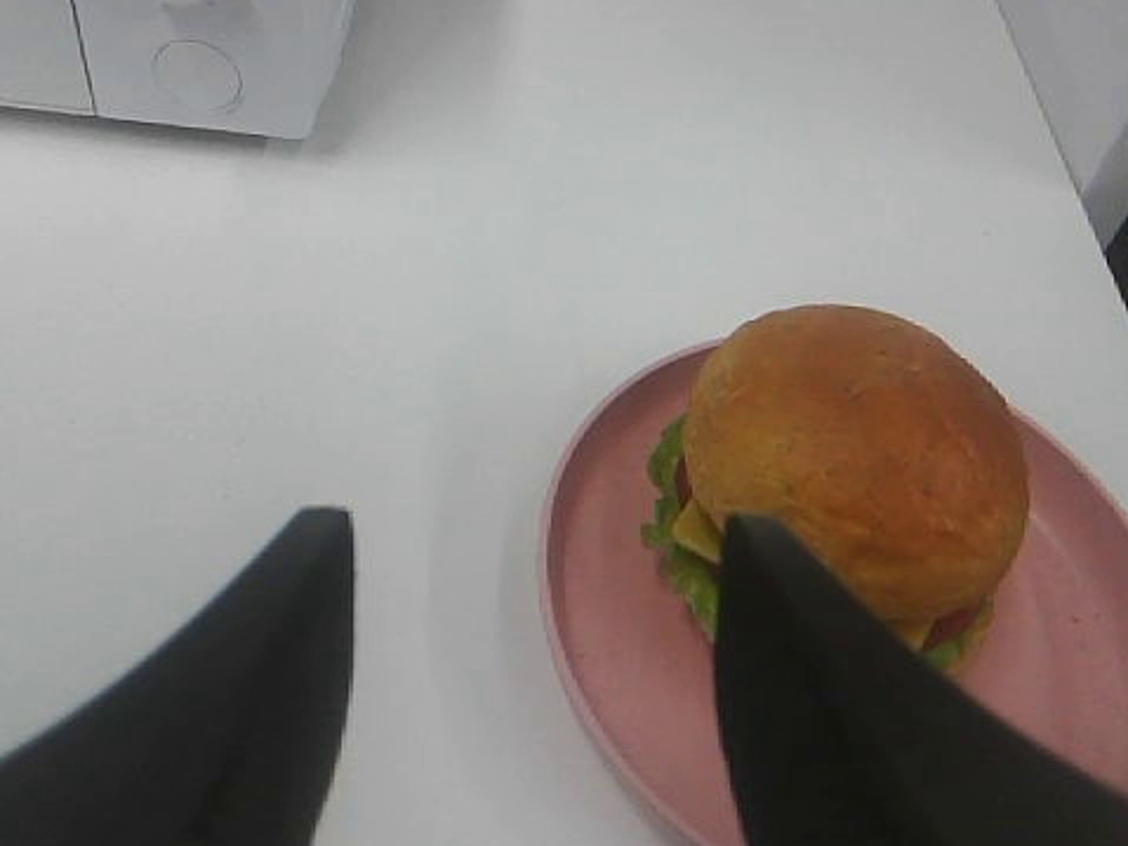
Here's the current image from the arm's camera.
Question: The round button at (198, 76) is the destination. Which way should the pink plate at (1082, 661) be pushed: left or right? Return JSON.
Answer: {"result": "left"}

Question: If the pink plate at (1082, 661) were slid to the round button, which way would it move in the image, down or up? Return JSON.
Answer: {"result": "up"}

Question: With fingers that open to 20 mm, is the round button too wide for the gripper to close around it? Return JSON.
Answer: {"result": true}

